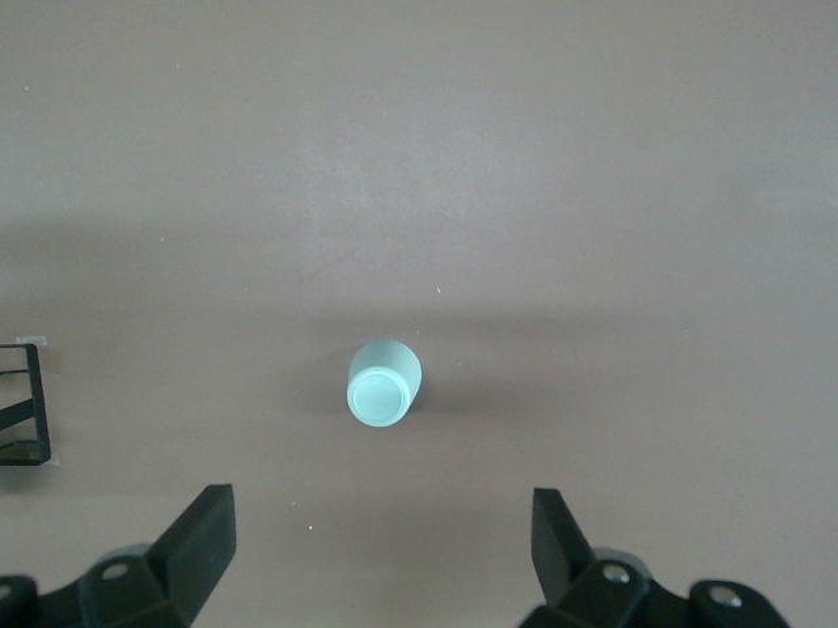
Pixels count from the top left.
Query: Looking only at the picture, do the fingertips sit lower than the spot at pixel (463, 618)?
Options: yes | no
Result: no
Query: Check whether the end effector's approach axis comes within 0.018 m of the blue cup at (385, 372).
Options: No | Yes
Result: No
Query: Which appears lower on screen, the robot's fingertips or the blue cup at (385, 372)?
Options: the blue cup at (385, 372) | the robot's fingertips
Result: the robot's fingertips
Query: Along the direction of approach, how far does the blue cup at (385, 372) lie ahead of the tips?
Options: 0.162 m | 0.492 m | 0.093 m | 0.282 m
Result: 0.282 m
